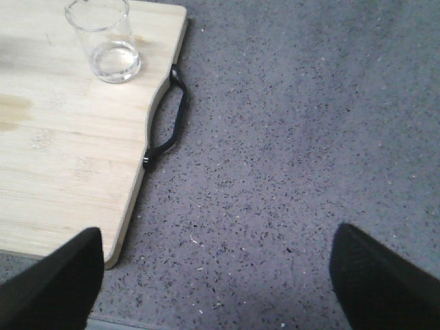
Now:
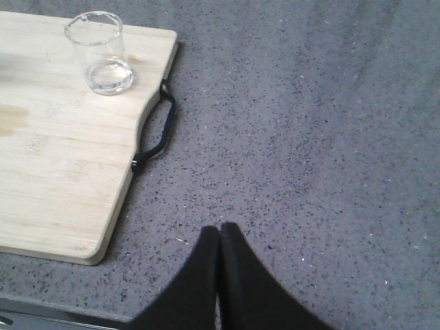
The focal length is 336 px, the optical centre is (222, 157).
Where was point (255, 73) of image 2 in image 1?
[271, 55]
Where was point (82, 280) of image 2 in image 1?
hidden
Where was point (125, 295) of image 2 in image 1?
[140, 301]
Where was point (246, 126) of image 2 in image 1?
[262, 117]
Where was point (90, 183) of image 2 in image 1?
[100, 183]
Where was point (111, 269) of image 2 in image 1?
[125, 273]
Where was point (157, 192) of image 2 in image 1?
[170, 191]
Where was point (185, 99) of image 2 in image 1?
[196, 85]
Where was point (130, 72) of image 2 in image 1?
[137, 56]
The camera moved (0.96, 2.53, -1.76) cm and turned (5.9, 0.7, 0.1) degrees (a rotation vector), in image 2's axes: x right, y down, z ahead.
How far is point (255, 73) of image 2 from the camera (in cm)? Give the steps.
Match in image 1: (271, 55)
Lens distortion: small
Without the rotation = (271, 55) rotated by (-5.9, -0.7, -0.1) degrees = (265, 92)
Disparity in y = 92 − 73 = 19 px
Pixels from centre = 92 − 157 = -65 px
Depth = (focal length × move down − pixels from centre × move ahead) / disparity = (336 × 2.53 − (-65) × (-1.76)) / 19 = (850.08 − 114.4) / 19 = 735.68 / 19 = 38.7 cm
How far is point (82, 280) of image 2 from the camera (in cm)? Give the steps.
Match in image 1: hidden, so can't triangulate
Estimated depth ≈ 23.9 cm
